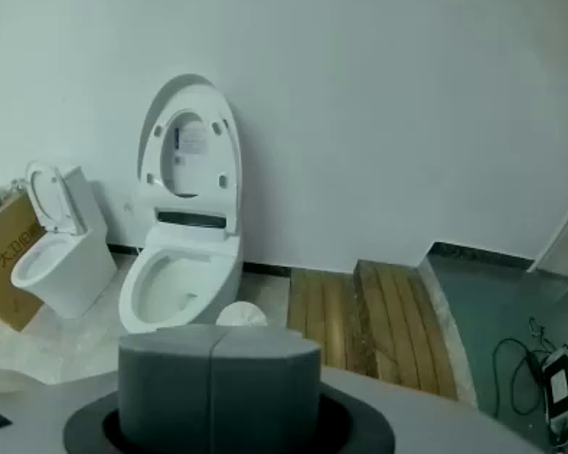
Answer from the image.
Compute the depth of pixel x=90, y=167 in camera coordinates. (in centimeters)
About 87.7 cm from the camera.

Pixel x=97, y=319 closer than 170 cm to the lens?
yes

Judge whether pixel x=244, y=175 lies more than 60 cm away from the camera.
yes

